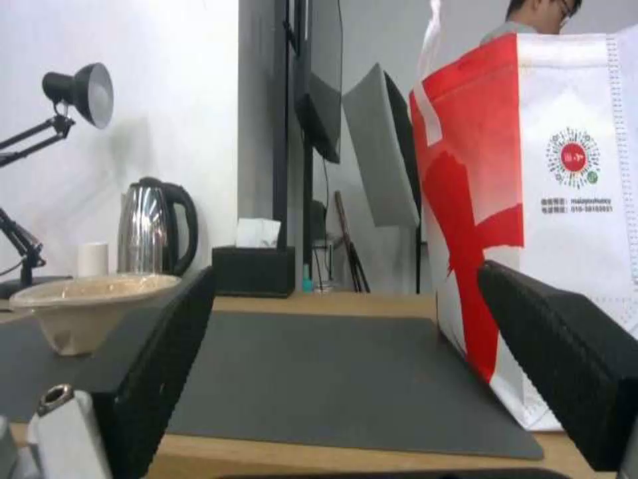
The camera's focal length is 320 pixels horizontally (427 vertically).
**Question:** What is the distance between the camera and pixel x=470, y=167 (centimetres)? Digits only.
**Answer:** 32.9

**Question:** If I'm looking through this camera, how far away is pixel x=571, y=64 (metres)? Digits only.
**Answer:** 0.299

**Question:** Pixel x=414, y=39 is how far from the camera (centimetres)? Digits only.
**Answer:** 305.4

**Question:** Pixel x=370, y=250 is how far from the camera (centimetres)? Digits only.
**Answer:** 380.2

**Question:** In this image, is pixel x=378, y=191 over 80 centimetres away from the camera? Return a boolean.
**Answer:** True

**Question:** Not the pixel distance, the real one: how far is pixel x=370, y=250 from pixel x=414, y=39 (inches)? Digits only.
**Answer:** 67.4

